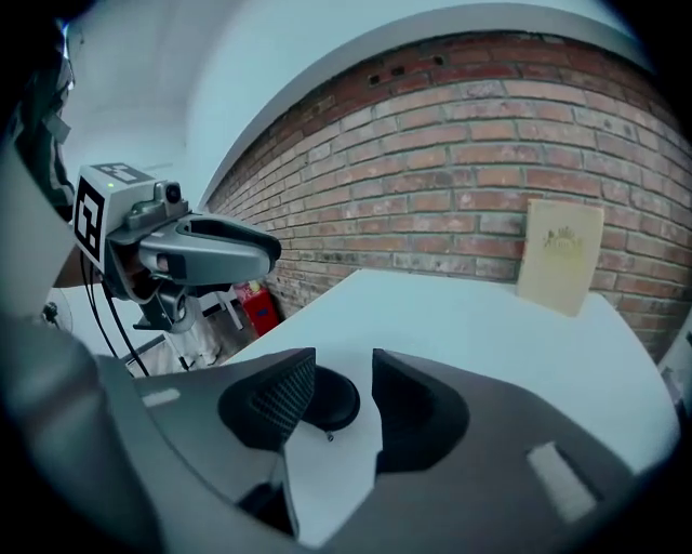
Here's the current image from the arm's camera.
From the look of it, the surface at (297, 293) is 97.9cm from the camera.
Measured from the camera, the surface at (370, 194) is 49.0cm away.
Along the camera's viewing axis, the surface at (236, 188) is 102.9cm out.
The depth of the surface at (262, 319) is 116.3cm.
Looking at the surface at (308, 268) and the surface at (466, 325), what sits nearer the lens is the surface at (466, 325).
The surface at (466, 325) and the surface at (308, 268) are 70.3cm apart.
In this image, the depth of the surface at (318, 291) is roughly 83.9cm.
